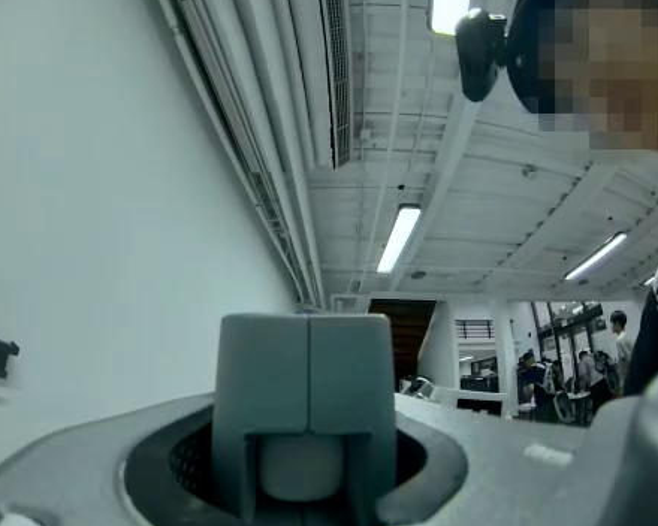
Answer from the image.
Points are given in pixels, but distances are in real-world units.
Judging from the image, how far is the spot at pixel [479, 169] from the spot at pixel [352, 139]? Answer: Around 1.24 m.
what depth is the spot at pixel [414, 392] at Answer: Around 0.21 m.
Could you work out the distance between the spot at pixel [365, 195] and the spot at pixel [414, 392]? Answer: Around 2.21 m.
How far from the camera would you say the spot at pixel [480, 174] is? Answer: Around 1.89 m.
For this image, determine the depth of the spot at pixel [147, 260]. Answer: Around 0.81 m.
